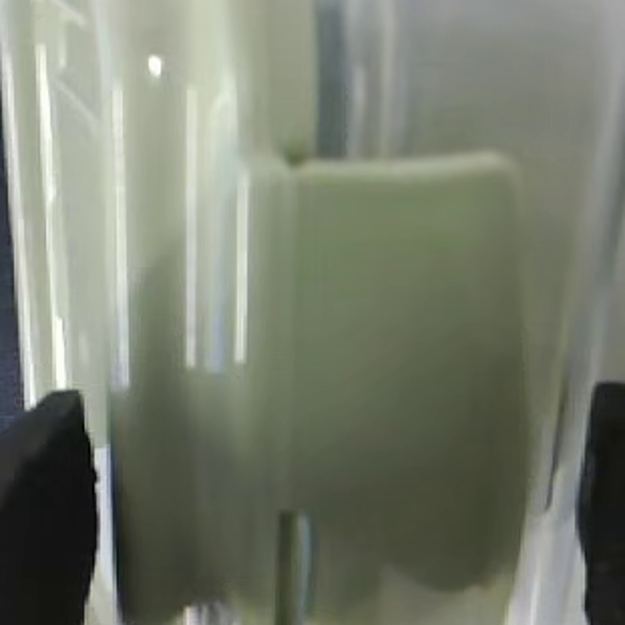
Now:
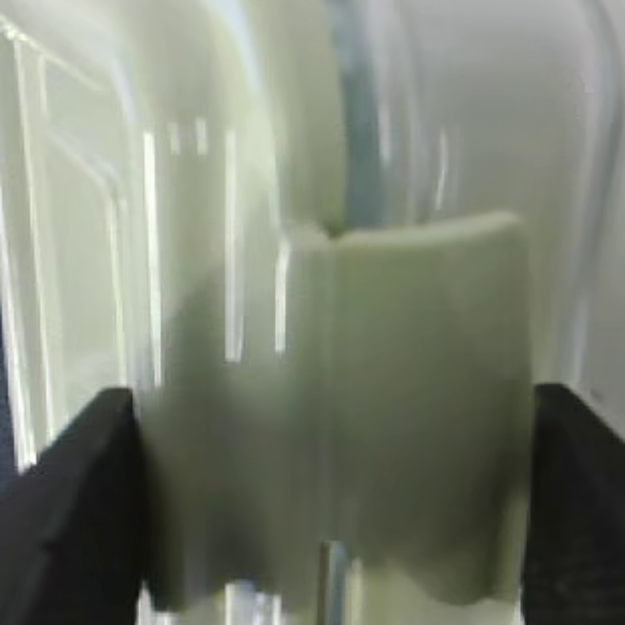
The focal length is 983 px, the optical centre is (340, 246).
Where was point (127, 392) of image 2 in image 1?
moved
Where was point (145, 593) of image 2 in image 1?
moved
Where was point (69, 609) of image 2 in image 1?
on the gripper
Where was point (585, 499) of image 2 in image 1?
on the gripper
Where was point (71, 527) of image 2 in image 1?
on the gripper
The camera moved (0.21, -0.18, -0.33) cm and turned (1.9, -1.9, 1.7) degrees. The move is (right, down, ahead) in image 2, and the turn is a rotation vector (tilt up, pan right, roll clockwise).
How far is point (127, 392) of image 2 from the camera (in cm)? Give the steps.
Same point in image 1: it moved, so can't triangulate
Depth by eye ≈ 11.2 cm
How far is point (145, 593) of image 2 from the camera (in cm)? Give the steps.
Same point in image 1: it moved, so can't triangulate
Depth by eye ≈ 10.8 cm
